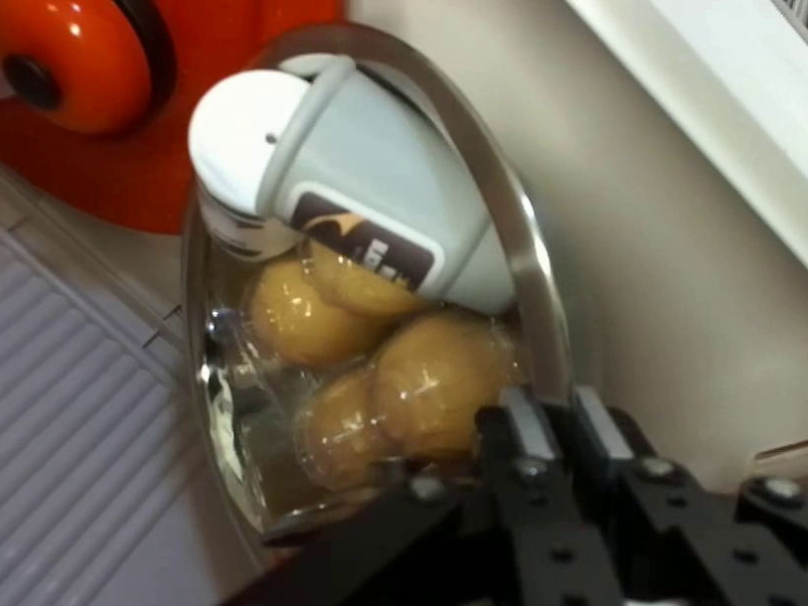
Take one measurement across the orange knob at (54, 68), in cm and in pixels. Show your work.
True size ≈ 5.6 cm
Endpoints: (2, 68), (149, 68)
Size in pixels = 149 - 2 = 147 px
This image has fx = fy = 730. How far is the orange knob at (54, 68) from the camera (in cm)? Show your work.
Distance from the camera = focal length × true size / size in pixels = 730 × 5.6 / 147 = 27.8 cm
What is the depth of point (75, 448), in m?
0.397
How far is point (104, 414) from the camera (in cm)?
41.2
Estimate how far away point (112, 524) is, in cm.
39.3
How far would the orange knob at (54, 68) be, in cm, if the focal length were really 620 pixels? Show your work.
Distance from the camera = focal length × true size / size in pixels = 620 × 5.6 / 147 = 23.6 cm
